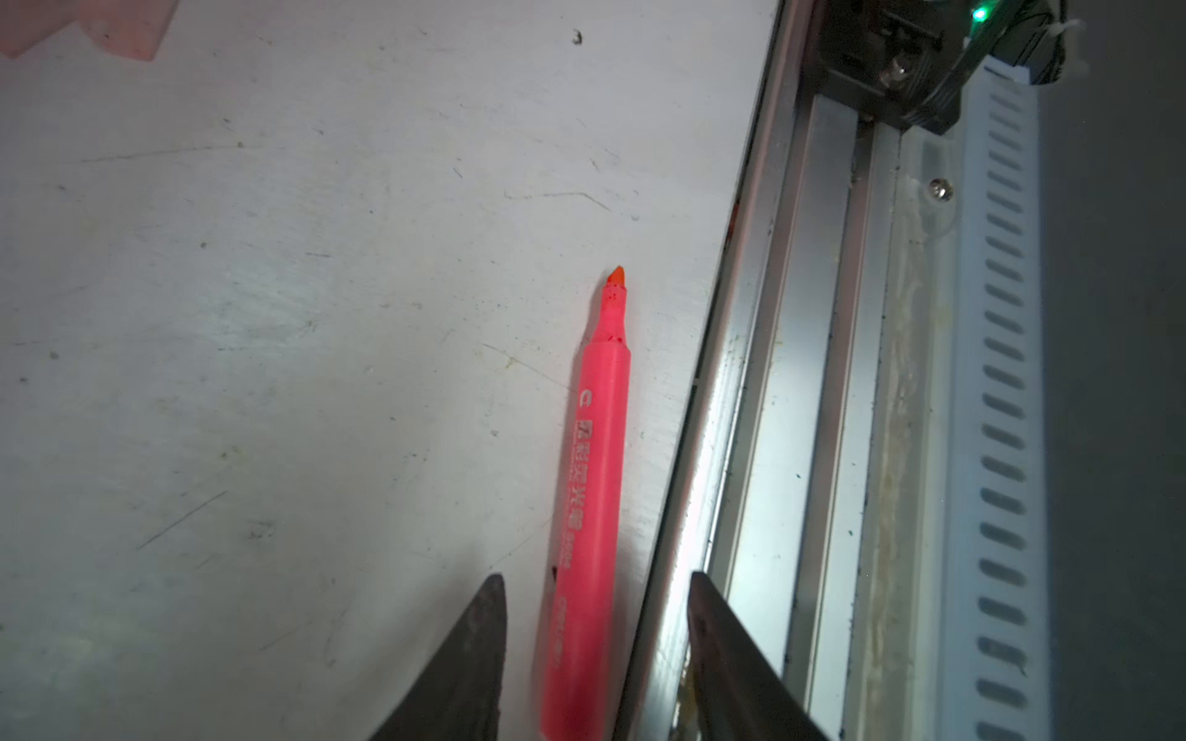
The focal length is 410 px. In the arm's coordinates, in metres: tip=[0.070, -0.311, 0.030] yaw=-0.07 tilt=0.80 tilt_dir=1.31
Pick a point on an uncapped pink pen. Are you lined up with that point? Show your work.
Uncapped pink pen: pixel (593, 461)
Where the gripper would land if lowered vertically: (593, 595)
Error right in the image ≈ 0.001 m
Error up in the image ≈ 0.029 m
Image right, in the arm's axes = (cos(yaw), sin(yaw)) = (cos(-0.07), sin(-0.07)) = (0.998, -0.070)
Image up, in the arm's axes = (-sin(yaw), cos(yaw)) = (0.070, 0.998)
Move = error right × image right + error up × image up = 0.001 × (0.998, -0.070) + 0.029 × (0.070, 0.998) = (0.003, 0.029) m
New position = tip + move = (0.070, -0.311) + (0.003, 0.029) = (0.073, -0.282) m
Length of the move = √(0.003² + 0.029²) = 0.029 m
Lined up (within 0.02 m)? 0.029 ≥ 0.02, so no
